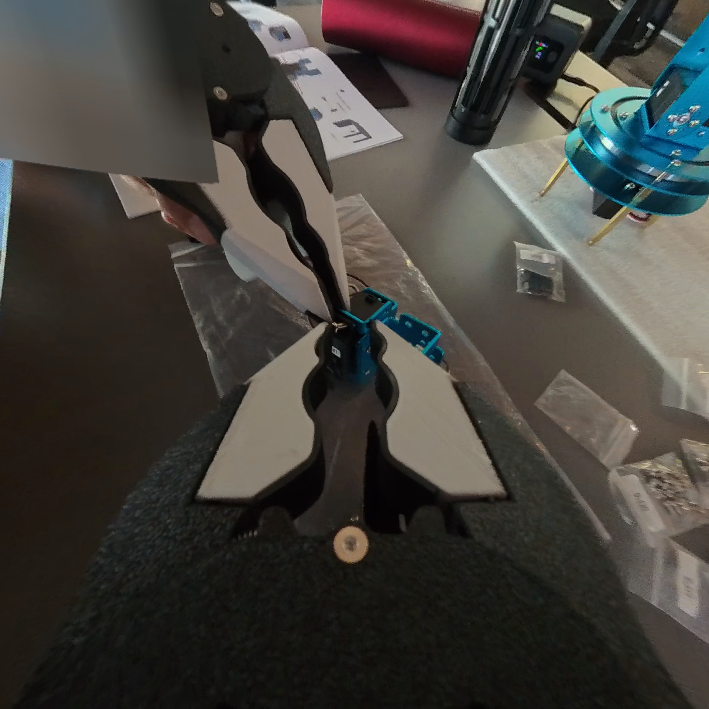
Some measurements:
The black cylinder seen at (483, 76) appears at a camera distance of 11.4 inches.
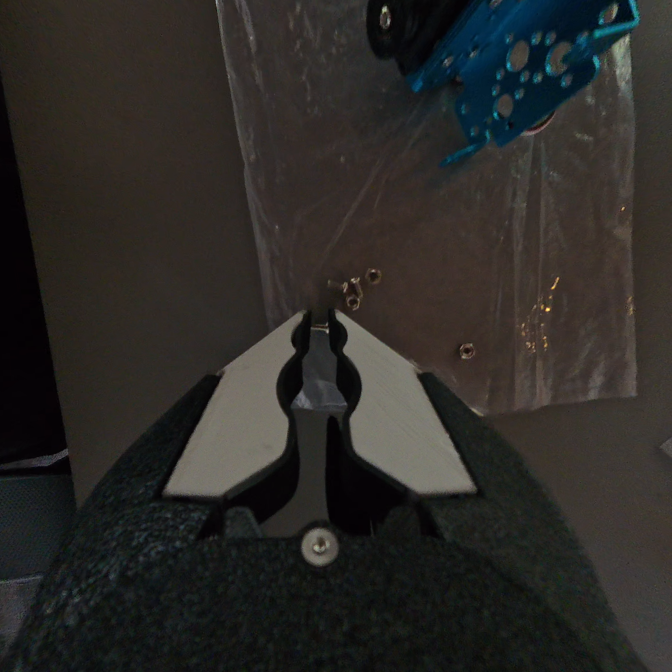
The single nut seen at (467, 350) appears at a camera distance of 6.3 inches.
